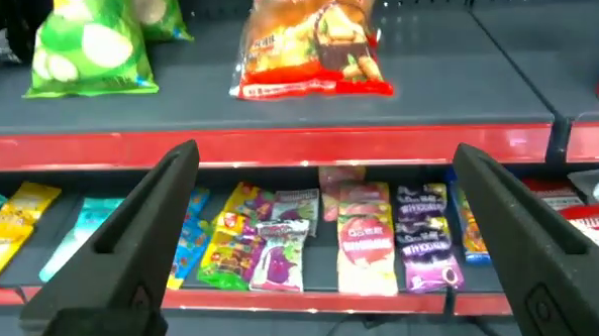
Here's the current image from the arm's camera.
How far is point column 112, row 34 from where the picture was taken? Answer: approx. 38.1 cm
Point column 351, row 252 or point column 368, row 48: which one is farther away from the camera? Answer: point column 351, row 252
farther from camera: the shelf seen at column 456, row 87 than point column 265, row 172? Answer: no
Which is nearest the camera out of point column 336, row 72 and point column 328, row 188? Answer: point column 336, row 72
How long would a straight line from the shelf seen at column 456, row 87 to point column 351, row 252 be? Answer: approx. 38.7 cm
How far back from the lens is point column 247, row 298? Answer: approx. 63.0 cm
How far apart, point to point, are point column 265, row 172 and point column 336, row 72? Answer: approx. 48.0 cm
